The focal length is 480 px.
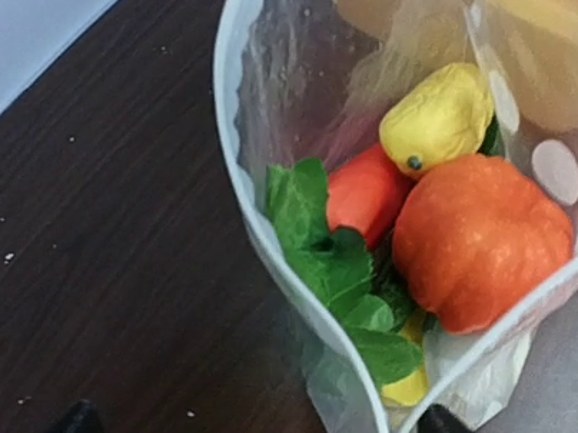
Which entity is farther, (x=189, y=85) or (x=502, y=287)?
(x=189, y=85)

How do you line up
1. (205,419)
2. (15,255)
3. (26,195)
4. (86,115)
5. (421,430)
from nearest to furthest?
(421,430), (205,419), (15,255), (26,195), (86,115)

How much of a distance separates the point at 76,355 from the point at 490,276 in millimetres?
319

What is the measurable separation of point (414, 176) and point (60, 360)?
30.7 cm

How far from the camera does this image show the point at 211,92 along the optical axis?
18.00 inches

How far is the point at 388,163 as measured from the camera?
0.229 metres

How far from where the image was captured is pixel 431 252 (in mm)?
176

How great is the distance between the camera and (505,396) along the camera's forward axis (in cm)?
28.6

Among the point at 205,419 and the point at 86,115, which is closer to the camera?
the point at 205,419

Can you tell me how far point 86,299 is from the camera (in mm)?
373

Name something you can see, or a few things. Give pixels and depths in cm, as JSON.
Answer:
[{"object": "food", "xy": [481, 237], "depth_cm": 16.6}, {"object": "yellow lemon", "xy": [438, 117], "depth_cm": 21.6}]

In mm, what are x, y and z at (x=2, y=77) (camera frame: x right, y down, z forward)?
(-357, -170, 507)

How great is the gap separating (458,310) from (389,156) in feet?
0.283

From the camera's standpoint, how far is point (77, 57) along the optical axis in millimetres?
524

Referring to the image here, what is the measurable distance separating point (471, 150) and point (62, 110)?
440 millimetres

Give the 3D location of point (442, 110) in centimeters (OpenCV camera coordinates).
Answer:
(7.4, -4.9, 21.7)

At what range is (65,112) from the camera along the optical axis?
482 mm

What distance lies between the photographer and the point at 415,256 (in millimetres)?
183
